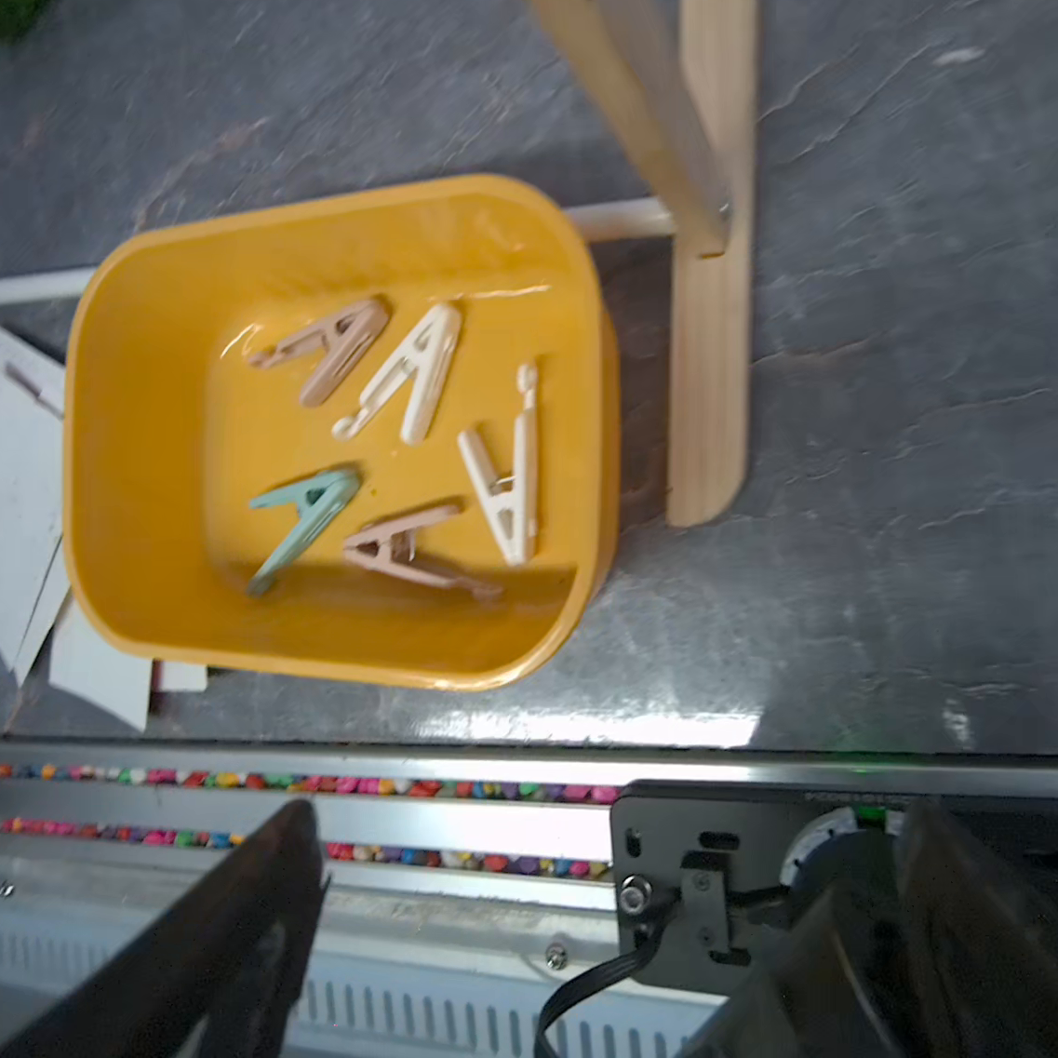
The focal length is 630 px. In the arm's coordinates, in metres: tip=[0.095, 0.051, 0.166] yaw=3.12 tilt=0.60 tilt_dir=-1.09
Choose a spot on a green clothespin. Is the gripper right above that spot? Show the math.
Green clothespin: at (322, 493)
Spot straight below the gripper: (732, 645)
Gap right in the picture ~ -0.192 m
Gap up in the picture ~ 0.057 m
Picture right, in the arm's axes = (cos(yaw), sin(yaw)) = (cos(3.12), sin(3.12)) = (-1.000, 0.022)
Picture up, in the arm's axes = (-sin(yaw), cos(yaw)) = (-0.022, -1.000)
Move = gap right * picture right + gap up * picture up = -0.192 * (-1.000, 0.022) + 0.057 * (-0.022, -1.000) = (0.191, -0.061) m
Target = tip + move = (0.095, 0.051) + (0.191, -0.061) = (0.286, -0.010) m
Length of the move = sqrt(0.191**2 + (-0.061)**2) = 0.201 m
Lined up (within 0.02 m)? 0.201 >= 0.02, so no
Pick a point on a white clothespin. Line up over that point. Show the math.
White clothespin: at (421, 357)
Spot straight below the gripper: (732, 645)
Gap right in the picture ~ -0.132 m
Gap up in the picture ~ 0.112 m
Picture right, in the arm's axes = (cos(yaw), sin(yaw)) = (cos(3.12), sin(3.12)) = (-1.000, 0.022)
Picture up, in the arm's axes = (-sin(yaw), cos(yaw)) = (-0.022, -1.000)
Move = gap right * picture right + gap up * picture up = -0.132 * (-1.000, 0.022) + 0.112 * (-0.022, -1.000) = (0.130, -0.115) m
Target = tip + move = (0.095, 0.051) + (0.130, -0.115) = (0.225, -0.064) m
Length of the move = sqrt(0.130**2 + (-0.115)**2) = 0.174 m
Lined up to begin with (within 0.02 m)? 0.174 >= 0.02, so no
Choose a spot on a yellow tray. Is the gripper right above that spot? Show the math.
Yellow tray: at (192, 432)
Spot straight below the gripper: (732, 645)
Gap right in the picture ~ -0.268 m
Gap up in the picture ~ 0.086 m
Picture right, in the arm's axes = (cos(yaw), sin(yaw)) = (cos(3.12), sin(3.12)) = (-1.000, 0.022)
Picture up, in the arm's axes = (-sin(yaw), cos(yaw)) = (-0.022, -1.000)
Move = gap right * picture right + gap up * picture up = -0.268 * (-1.000, 0.022) + 0.086 * (-0.022, -1.000) = (0.266, -0.092) m
Target = tip + move = (0.095, 0.051) + (0.266, -0.092) = (0.361, -0.041) m
Length of the move = sqrt(0.266**2 + (-0.092)**2) = 0.281 m
Lined up (within 0.02 m)? 0.281 >= 0.02, so no
